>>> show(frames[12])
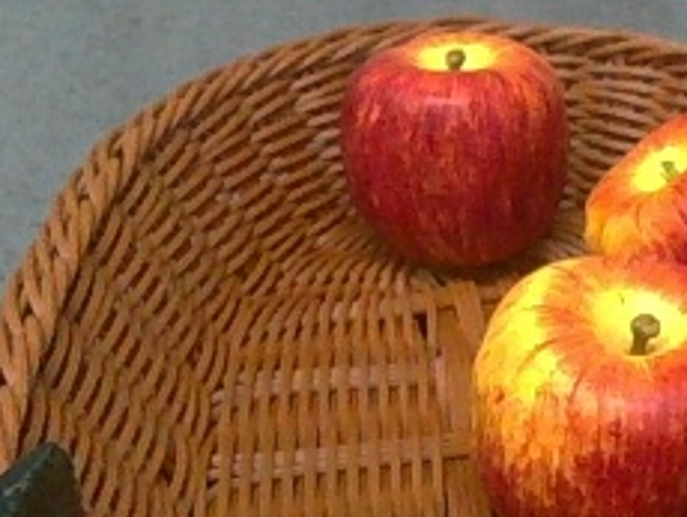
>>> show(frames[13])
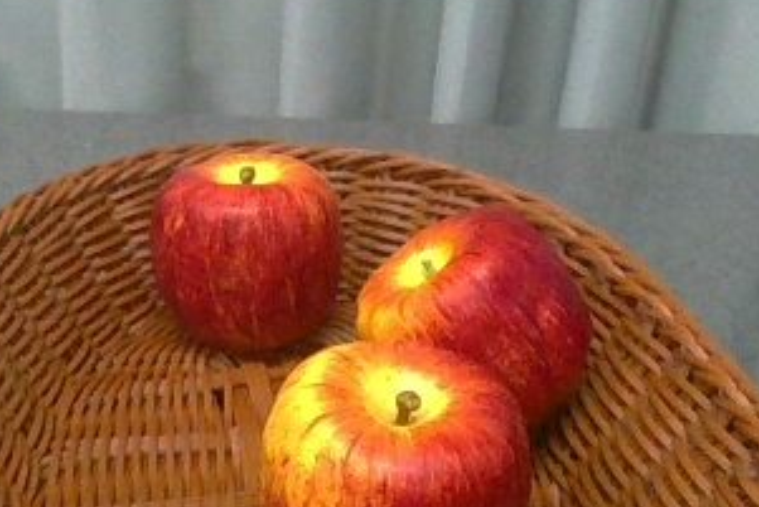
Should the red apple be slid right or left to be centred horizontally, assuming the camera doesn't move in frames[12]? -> Left.
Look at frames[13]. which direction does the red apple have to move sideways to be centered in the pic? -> Right.
